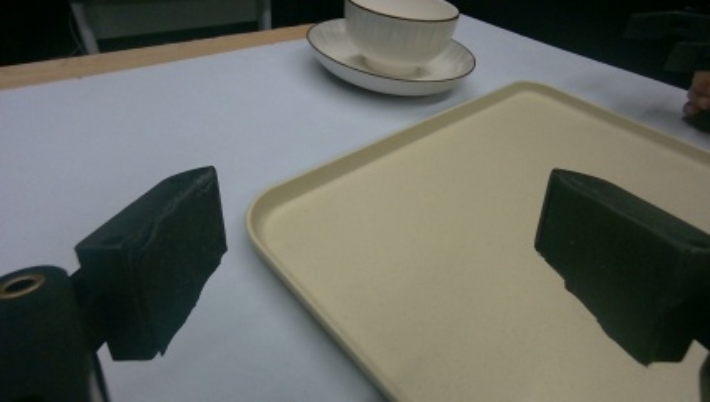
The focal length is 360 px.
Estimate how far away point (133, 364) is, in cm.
14.7
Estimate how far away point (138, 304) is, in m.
0.061
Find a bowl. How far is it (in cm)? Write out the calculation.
Location: (401, 29)
Opposite edges: (350, 38), (451, 38)
Span in the image = 451 - 350 = 101 px
Actual span ≈ 9.8 cm
Depth = focal length × actual span / span in the image = 360 × 9.8 / 101 = 34.9 cm
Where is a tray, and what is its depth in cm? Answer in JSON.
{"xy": [392, 235], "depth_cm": 21.8}
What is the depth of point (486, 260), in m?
0.212
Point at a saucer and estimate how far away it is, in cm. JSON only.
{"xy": [457, 66], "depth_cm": 39.7}
